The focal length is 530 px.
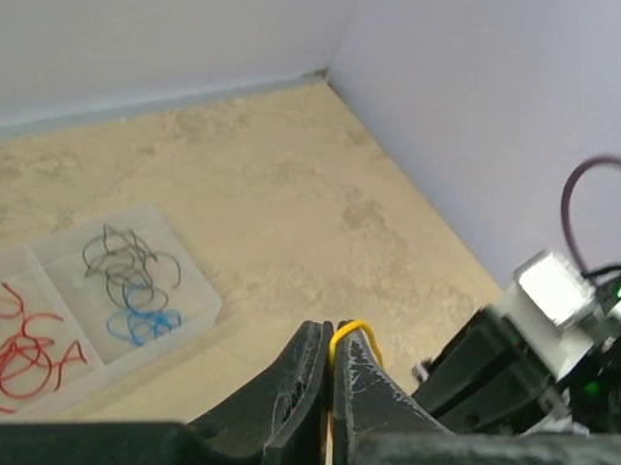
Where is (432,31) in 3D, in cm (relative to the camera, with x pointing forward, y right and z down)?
(86.7, 20.4, -33.7)

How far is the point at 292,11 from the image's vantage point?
0.895 m

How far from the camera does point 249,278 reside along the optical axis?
0.724 meters

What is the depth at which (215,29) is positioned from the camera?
83.6 cm

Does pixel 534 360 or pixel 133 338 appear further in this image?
pixel 133 338

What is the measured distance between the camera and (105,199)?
2.386ft

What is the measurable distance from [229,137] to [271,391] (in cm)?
81.0

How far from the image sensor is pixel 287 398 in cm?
8.8

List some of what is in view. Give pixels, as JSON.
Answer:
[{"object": "thin yellow cable", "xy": [334, 344]}]

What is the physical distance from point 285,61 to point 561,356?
2.721 feet

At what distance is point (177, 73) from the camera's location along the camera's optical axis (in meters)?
0.864

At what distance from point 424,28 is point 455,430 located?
0.743 meters

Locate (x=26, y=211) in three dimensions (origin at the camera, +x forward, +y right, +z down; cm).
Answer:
(68.1, -34.8, -2.5)

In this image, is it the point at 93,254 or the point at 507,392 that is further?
the point at 93,254

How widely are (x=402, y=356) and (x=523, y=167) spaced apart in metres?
0.360

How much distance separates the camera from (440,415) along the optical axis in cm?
31.5

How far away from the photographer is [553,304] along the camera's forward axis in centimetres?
26.5

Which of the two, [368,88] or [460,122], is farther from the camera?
[368,88]
